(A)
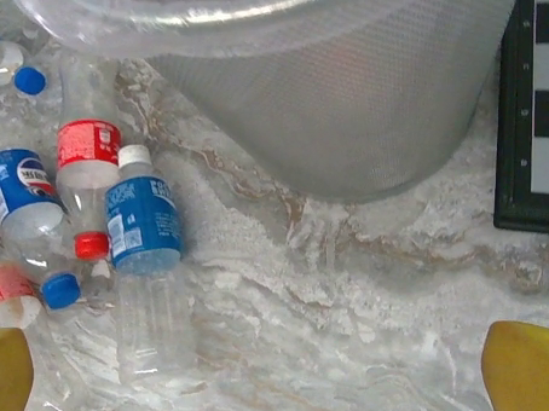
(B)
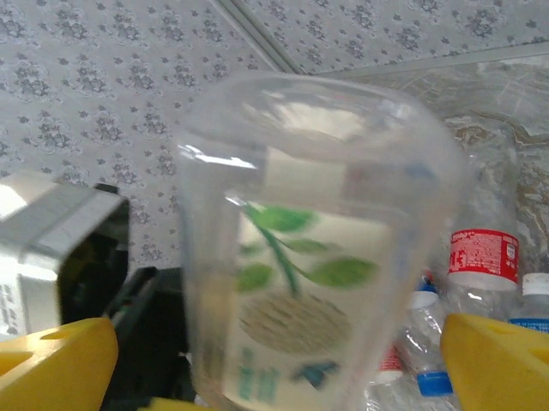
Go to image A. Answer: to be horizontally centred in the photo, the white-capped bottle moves right.
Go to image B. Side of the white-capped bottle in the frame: right.
